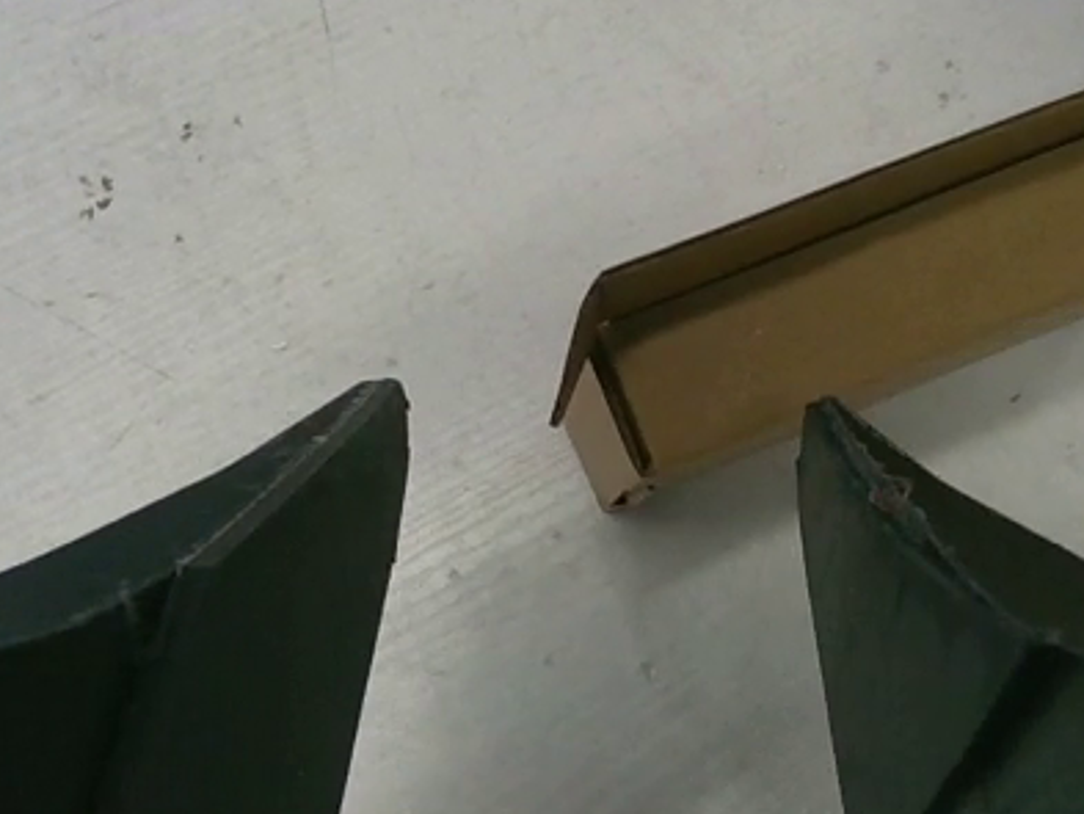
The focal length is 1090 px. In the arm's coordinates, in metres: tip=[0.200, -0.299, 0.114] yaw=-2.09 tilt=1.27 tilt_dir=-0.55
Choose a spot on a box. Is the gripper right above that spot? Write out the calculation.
Box: pixel (881, 280)
Where the gripper would land: (577, 533)
Error right in the image ≈ 0.046 m
Error up in the image ≈ 0.027 m
Image right, in the arm's axes = (cos(yaw), sin(yaw)) = (cos(-2.09), sin(-2.09)) = (-0.496, -0.868)
Image up, in the arm's axes = (-sin(yaw), cos(yaw)) = (0.868, -0.496)
Move = error right · image right + error up · image up = 0.046 · (-0.496, -0.868) + 0.027 · (0.868, -0.496) = (0.001, -0.053) m
Goal = tip + move = (0.200, -0.299) + (0.001, -0.053) = (0.201, -0.352) m
Distance to move = √(0.001² + (-0.053)²) = 0.053 m
Lined up (within 0.02 m)? 0.053 ≥ 0.02, so no
